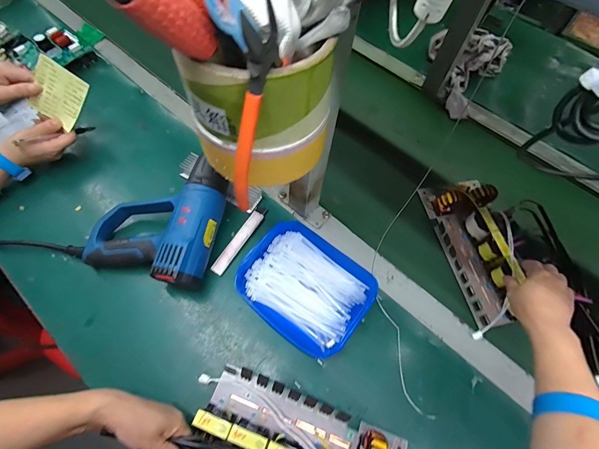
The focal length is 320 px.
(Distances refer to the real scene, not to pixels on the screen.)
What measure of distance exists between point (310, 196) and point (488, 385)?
382mm

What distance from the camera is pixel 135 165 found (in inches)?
24.04

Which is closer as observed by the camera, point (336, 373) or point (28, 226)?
point (336, 373)

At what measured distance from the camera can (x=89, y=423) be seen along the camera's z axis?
327 millimetres

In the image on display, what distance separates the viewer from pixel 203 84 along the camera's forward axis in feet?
0.71

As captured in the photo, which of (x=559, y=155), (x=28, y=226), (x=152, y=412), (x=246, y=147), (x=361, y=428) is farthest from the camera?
(x=559, y=155)

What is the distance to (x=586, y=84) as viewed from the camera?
0.13 meters

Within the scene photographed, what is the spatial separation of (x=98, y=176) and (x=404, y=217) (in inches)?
22.64

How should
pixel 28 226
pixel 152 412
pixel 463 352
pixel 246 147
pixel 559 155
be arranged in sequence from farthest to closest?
1. pixel 559 155
2. pixel 28 226
3. pixel 463 352
4. pixel 152 412
5. pixel 246 147

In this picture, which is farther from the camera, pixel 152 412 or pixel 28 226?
pixel 28 226

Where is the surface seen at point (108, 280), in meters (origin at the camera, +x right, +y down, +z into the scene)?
(-0.299, 0.088, 0.497)

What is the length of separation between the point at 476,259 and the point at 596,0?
1.419 feet

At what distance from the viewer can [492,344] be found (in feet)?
1.60

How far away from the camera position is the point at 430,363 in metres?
0.48

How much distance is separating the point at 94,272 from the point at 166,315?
13.7cm

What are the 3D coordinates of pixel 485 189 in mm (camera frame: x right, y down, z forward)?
(331, -62, 566)

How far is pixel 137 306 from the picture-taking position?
0.49m

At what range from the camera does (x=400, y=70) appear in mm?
746

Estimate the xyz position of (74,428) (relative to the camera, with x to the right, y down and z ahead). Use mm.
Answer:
(-228, 206, 320)

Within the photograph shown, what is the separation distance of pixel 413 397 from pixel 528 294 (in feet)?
0.69

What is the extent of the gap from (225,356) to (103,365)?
17.3 centimetres

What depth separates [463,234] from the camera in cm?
56.4

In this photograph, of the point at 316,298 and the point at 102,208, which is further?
the point at 102,208
